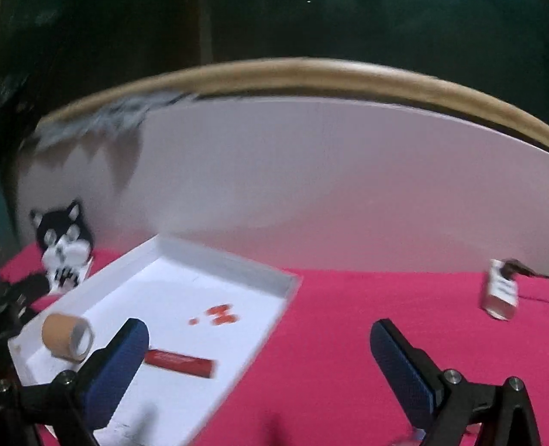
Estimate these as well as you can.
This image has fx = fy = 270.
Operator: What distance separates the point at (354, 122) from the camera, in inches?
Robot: About 12.3 inches
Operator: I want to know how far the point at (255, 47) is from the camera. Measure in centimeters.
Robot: About 44.9 centimeters
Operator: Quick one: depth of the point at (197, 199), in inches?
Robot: About 14.9 inches
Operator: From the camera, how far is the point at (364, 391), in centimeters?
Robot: About 21.0 centimeters
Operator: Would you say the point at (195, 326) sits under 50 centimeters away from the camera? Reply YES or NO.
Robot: YES
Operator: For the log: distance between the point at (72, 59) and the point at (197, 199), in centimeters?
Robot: About 49.9 centimeters
